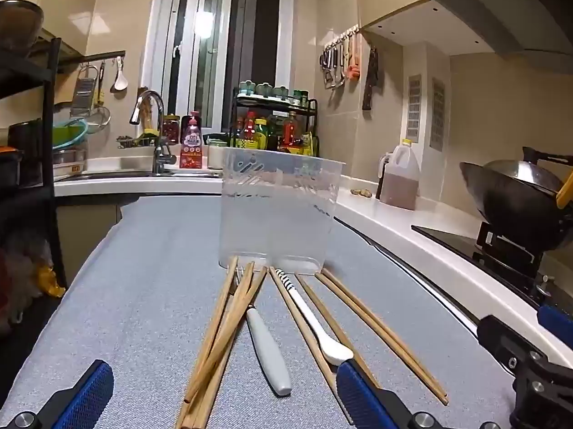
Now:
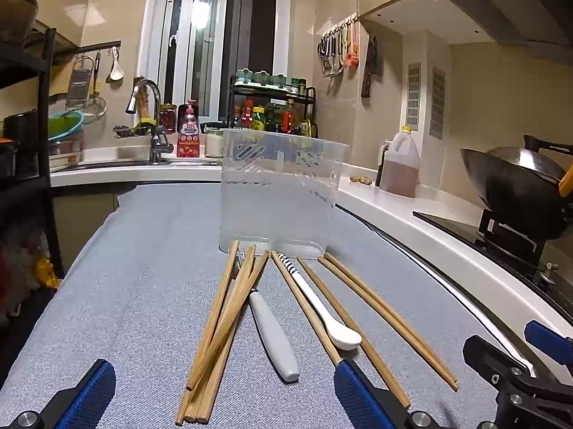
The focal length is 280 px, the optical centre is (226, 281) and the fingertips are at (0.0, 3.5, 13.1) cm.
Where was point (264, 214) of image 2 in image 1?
[263, 228]
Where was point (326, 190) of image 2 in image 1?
[325, 203]
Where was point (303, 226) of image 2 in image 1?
[300, 242]
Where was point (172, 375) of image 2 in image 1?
[170, 388]
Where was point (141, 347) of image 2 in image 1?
[141, 361]
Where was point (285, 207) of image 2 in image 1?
[283, 222]
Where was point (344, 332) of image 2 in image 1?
[336, 347]
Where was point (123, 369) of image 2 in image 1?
[124, 381]
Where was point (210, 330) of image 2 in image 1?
[208, 345]
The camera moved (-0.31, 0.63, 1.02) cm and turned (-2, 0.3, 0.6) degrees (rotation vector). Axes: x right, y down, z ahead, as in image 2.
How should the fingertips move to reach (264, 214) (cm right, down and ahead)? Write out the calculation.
Match in image 1: (263, 228)
Lens distortion: small
Corrected for the turn = (263, 228) rotated by (2, -0.3, -0.6) degrees = (261, 217)
Disparity in x = 261 − 264 = -3 px, too small to triangulate
Estimated depth ≈ 33.1 cm
Right of the camera ≈ 4.7 cm
Down from the camera ≈ -8.2 cm
Offset = (right, down, depth) − fingertips = (4.7, -8.2, 33.1) − (0.0, 3.5, 13.1) = (4.7, -11.7, 20.0) cm
Is that point where the fingertips would close? no
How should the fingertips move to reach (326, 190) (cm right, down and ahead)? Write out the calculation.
Match in image 1: (325, 203)
Lens distortion: too large to triangulate
Estimated depth ≈ 31.6 cm
Right of the camera ≈ 12.4 cm
Down from the camera ≈ -11.3 cm
Offset = (right, down, depth) − fingertips = (12.4, -11.3, 31.6) − (0.0, 3.5, 13.1) = (12.4, -14.8, 18.5) cm
Is that point where the fingertips would close? no
